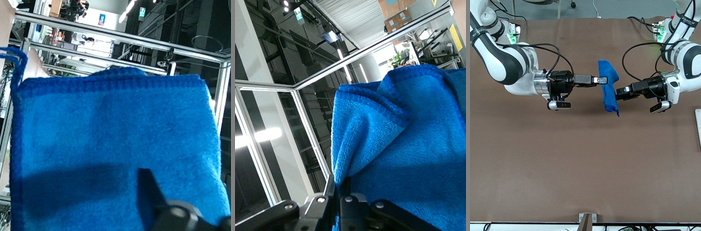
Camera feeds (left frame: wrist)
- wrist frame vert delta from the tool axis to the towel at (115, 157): 2.3 cm up.
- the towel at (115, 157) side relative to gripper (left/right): Right.
